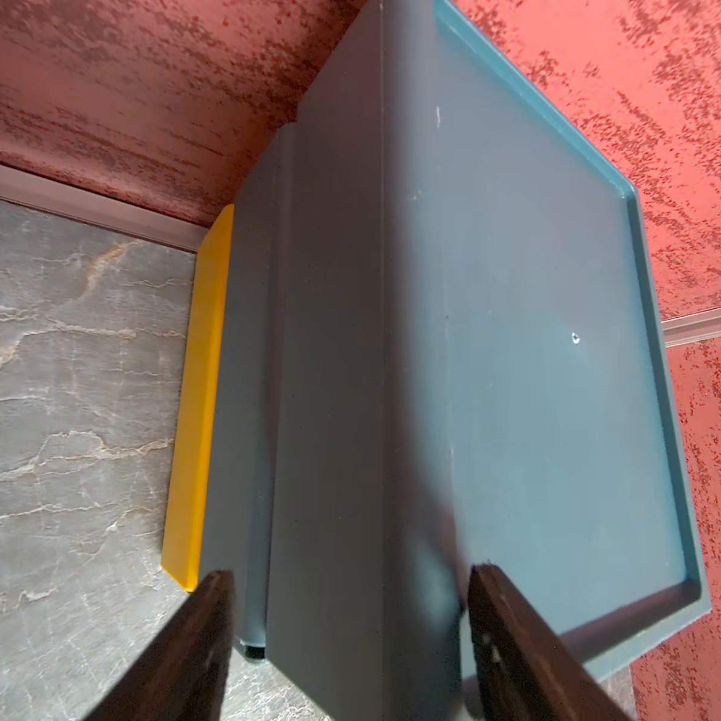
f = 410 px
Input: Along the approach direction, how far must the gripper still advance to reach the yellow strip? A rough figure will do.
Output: The approach depth from the fingertips to the yellow strip is about 14cm.
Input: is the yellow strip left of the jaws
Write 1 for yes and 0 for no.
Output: 1
